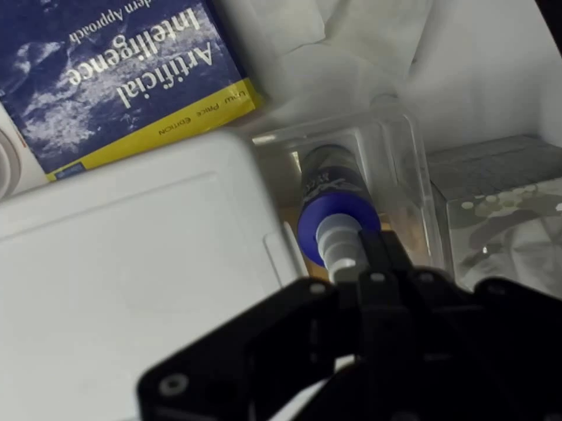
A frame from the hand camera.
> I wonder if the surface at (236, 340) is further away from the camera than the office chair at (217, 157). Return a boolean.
not in view
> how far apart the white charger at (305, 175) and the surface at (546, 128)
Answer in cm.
white charger not visible
> Distance of the white lid at (95, 280) relative to the surface at (108, 386)? Answer in cm.
8.2 cm
